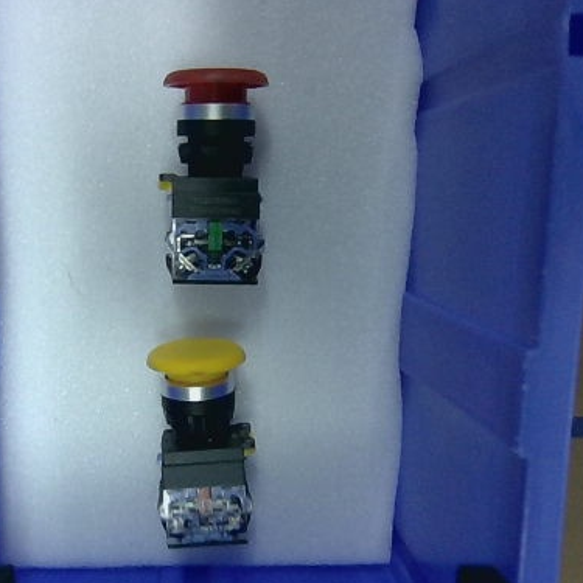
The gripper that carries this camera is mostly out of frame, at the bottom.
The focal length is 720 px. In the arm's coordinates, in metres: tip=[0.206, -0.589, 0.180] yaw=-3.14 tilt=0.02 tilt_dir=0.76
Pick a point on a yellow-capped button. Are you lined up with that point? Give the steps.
Yellow-capped button: at (201, 361)
Going straight down, the gripper lands at: (223, 428)
Gap right in the image ≈ -0.008 m
Gap up in the image ≈ 0.027 m
Image right, in the arm's axes = (cos(yaw), sin(yaw)) = (cos(-3.14), sin(-3.14)) = (-1.000, -0.002)
Image up, in the arm's axes = (-sin(yaw), cos(yaw)) = (0.002, -1.000)
Move = gap right × image right + gap up × image up = -0.008 × (-1.000, -0.002) + 0.027 × (0.002, -1.000) = (0.008, -0.027) m
Goal = tip + move = (0.206, -0.589) + (0.008, -0.027) = (0.214, -0.616) m
Distance to move = √(0.008² + (-0.027)²) = 0.028 m
Lined up (within 0.02 m)? 0.028 ≥ 0.02, so no
